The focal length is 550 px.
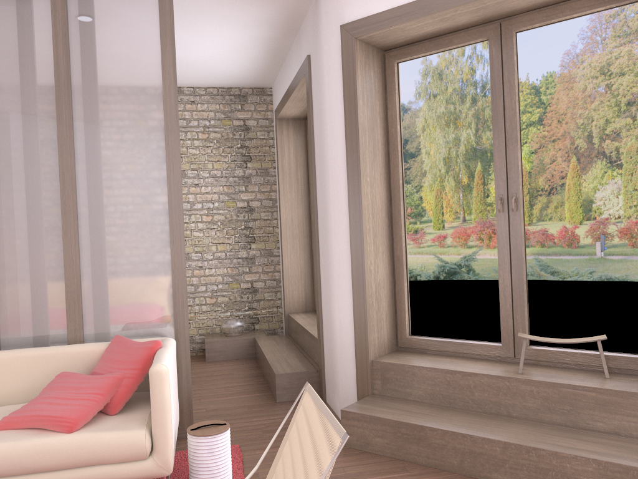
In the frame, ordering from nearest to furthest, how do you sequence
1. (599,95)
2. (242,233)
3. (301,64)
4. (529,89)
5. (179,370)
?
1. (599,95)
2. (529,89)
3. (179,370)
4. (301,64)
5. (242,233)

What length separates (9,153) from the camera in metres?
3.71

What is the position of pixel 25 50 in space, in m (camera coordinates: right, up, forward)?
(-1.98, 1.27, 3.73)

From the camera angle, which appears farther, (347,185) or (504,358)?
(347,185)

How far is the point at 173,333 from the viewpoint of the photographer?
3887 mm

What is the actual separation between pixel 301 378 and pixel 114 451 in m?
2.09

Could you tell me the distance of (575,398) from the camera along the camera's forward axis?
122 inches

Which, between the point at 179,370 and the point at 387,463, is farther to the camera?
the point at 179,370

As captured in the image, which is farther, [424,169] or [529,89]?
[424,169]

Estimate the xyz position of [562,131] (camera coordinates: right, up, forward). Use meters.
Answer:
(1.52, 0.67, 3.45)

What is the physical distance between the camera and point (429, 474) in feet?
10.3

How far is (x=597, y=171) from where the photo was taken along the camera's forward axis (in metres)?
3.33

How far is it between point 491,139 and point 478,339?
1372 mm

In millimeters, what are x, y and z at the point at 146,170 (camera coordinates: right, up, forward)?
(-1201, 480, 3851)

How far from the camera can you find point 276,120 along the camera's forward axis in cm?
645

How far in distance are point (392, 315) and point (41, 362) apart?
241cm

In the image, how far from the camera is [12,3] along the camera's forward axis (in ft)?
12.2

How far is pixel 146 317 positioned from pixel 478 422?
2.28 metres

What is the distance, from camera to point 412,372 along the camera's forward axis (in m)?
3.74

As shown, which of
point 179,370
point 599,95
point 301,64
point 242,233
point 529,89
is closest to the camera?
point 599,95

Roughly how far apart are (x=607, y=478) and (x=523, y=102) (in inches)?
88.2

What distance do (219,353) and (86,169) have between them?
10.3 ft

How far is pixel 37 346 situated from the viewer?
3746mm
